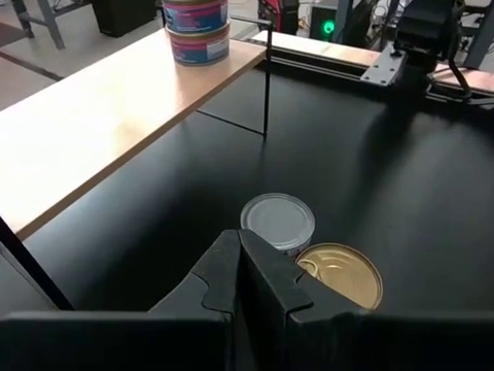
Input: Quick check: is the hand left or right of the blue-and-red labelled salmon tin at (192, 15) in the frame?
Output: Right.
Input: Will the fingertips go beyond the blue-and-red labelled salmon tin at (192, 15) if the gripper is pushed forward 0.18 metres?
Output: Nope.
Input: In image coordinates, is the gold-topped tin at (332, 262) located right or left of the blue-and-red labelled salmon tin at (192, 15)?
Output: Right.
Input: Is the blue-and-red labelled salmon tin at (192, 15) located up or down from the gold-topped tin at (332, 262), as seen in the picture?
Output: Up.
